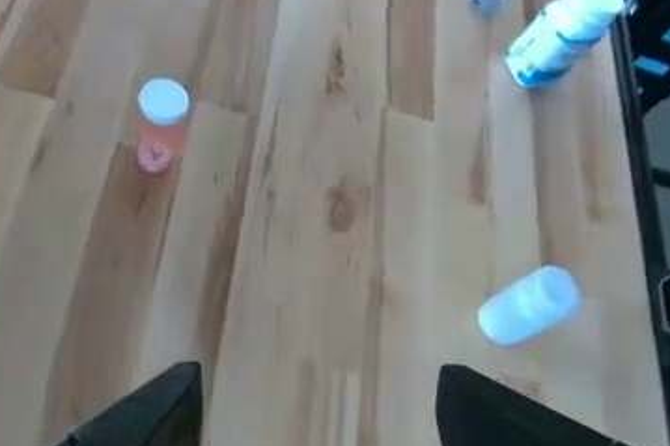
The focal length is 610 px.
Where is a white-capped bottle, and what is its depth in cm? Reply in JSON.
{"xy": [536, 303], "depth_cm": 35.5}
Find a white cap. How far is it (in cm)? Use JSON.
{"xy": [163, 99], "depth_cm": 32.9}
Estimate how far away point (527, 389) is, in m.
0.40
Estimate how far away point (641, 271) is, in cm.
46.0
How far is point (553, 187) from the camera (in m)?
0.47
